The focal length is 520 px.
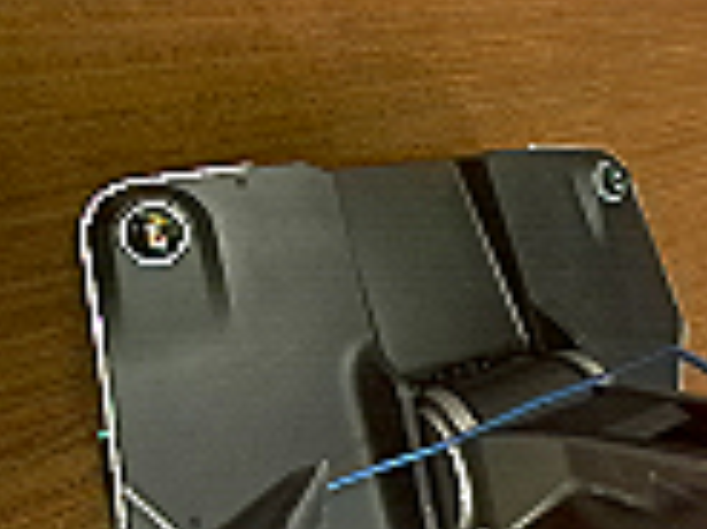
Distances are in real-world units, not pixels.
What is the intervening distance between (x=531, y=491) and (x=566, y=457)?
4.6 cm

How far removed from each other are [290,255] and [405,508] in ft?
0.791

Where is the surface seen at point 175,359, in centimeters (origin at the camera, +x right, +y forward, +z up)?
(-14.3, 43.8, -7.7)

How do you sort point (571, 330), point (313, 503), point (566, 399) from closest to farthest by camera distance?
point (313, 503) < point (566, 399) < point (571, 330)

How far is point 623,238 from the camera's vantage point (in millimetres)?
634

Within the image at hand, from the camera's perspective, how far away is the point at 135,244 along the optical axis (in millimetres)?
442

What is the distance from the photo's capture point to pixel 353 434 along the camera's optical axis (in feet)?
1.477

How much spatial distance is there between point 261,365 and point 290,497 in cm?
36.0

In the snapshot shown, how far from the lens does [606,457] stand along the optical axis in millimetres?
287

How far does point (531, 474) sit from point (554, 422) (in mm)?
41

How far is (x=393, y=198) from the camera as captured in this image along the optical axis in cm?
59.5

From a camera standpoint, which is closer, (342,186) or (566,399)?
(566,399)

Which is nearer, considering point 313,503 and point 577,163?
point 313,503

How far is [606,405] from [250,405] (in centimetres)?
28.4

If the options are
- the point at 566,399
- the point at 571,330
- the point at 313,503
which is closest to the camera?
the point at 313,503

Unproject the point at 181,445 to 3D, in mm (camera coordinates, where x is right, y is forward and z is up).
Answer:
(-134, 425, -143)

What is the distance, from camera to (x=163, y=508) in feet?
1.346

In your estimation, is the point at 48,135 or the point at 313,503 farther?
the point at 48,135

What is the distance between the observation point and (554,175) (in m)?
0.622

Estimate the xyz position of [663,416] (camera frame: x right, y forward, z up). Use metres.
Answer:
(0.208, 0.332, -0.103)

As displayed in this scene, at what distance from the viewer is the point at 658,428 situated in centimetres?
32.6

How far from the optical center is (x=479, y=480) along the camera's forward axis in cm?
39.7

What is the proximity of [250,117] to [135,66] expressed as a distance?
15.8 cm
